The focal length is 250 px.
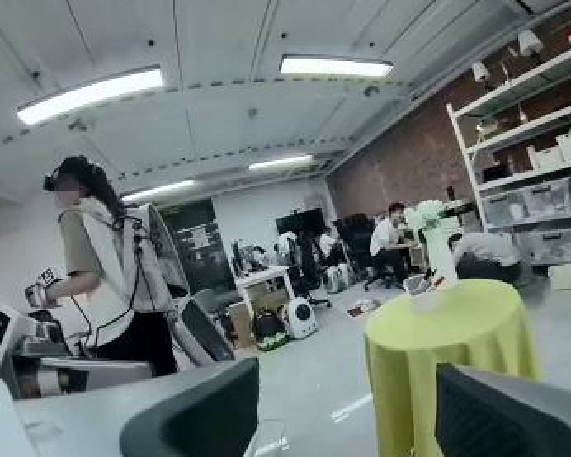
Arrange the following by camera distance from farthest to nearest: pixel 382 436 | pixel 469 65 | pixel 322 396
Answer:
1. pixel 469 65
2. pixel 322 396
3. pixel 382 436

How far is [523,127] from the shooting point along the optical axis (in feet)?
4.871

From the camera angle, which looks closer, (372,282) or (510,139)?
(510,139)

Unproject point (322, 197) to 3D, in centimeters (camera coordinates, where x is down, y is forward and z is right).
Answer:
(-74.3, 580.5, 85.2)

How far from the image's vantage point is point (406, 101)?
133.27 inches

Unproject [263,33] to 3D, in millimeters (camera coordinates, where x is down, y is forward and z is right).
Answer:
(-1743, 2004, -274)

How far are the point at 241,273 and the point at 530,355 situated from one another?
9.412 ft

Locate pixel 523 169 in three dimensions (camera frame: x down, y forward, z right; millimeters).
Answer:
(-718, 1908, 2515)

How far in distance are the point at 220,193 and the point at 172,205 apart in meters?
1.060

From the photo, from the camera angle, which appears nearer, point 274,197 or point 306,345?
point 306,345

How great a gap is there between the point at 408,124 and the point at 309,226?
2.973 m

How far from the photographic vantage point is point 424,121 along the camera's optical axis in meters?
3.196

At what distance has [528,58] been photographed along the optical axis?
61.06 inches

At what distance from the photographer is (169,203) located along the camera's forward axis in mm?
5365

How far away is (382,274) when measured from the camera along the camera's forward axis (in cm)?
344.9

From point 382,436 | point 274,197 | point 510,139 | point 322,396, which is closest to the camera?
point 382,436

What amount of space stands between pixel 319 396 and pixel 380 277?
2.604m

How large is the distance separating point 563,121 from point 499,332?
96.61 inches

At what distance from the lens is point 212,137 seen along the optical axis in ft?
12.394

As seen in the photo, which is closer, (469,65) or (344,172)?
(469,65)

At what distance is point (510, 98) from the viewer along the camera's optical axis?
171.2 cm

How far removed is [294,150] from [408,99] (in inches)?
90.76

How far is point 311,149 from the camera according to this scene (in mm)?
4921
